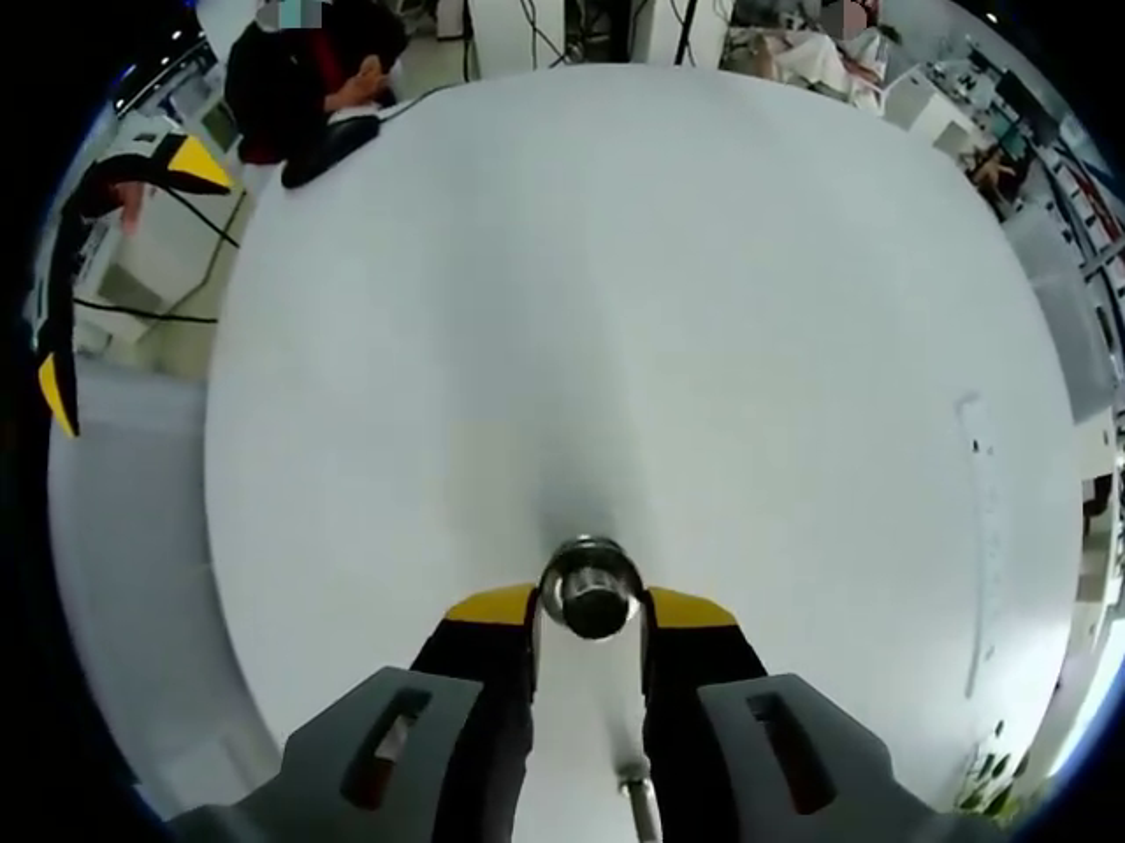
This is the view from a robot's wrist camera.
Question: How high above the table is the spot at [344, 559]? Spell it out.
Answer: Zero centimetres

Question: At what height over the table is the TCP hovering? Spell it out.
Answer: Three centimetres

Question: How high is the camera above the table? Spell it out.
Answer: Seventeen centimetres

